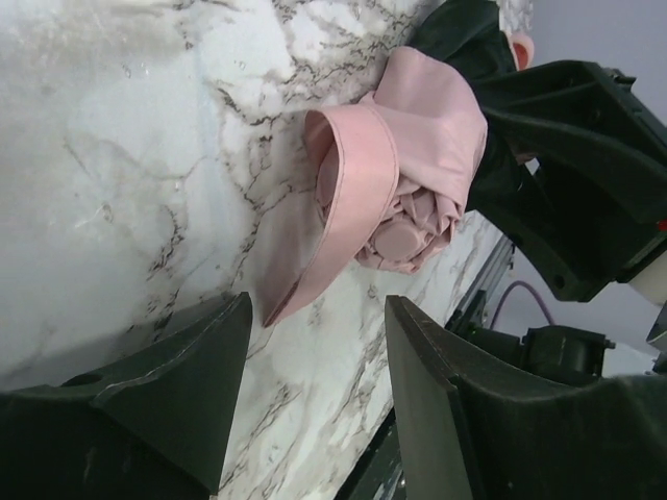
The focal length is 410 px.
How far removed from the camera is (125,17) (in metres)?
0.098

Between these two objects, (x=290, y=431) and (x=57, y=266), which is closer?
(x=57, y=266)

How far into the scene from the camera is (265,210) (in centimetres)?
15.5

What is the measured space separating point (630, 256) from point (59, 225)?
225mm

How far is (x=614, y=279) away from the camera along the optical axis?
20.6 cm

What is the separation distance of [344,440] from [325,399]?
0.165 ft

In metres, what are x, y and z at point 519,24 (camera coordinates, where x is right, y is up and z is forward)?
(0.220, 0.277, 0.485)

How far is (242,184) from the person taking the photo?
0.466 feet

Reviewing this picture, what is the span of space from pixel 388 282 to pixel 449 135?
0.409ft

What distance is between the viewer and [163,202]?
0.116 meters

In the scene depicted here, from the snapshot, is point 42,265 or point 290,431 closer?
point 42,265

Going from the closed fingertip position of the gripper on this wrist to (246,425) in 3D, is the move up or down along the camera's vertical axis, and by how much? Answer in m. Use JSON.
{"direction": "down", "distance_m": 0.052}

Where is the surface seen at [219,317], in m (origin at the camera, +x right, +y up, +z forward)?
(-0.033, -0.018, 0.116)

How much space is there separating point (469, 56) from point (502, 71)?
2.0cm

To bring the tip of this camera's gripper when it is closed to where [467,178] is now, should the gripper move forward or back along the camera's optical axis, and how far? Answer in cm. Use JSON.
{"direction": "forward", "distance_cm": 2.4}

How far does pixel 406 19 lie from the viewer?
8.95 inches

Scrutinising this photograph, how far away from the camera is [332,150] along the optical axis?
0.545 feet

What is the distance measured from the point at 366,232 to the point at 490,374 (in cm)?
9.0

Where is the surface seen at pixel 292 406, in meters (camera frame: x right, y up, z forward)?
(-0.021, -0.073, 0.197)

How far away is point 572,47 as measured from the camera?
562 mm

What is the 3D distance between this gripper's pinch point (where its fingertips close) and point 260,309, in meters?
0.028

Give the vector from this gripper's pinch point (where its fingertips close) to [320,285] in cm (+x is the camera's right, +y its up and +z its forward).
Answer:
(0.0, 0.6, 2.1)

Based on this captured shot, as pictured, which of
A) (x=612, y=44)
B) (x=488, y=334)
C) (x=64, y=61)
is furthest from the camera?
(x=612, y=44)

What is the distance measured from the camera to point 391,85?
0.197 meters

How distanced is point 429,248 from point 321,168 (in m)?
0.057

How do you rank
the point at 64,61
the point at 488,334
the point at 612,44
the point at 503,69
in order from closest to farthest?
the point at 64,61
the point at 503,69
the point at 488,334
the point at 612,44
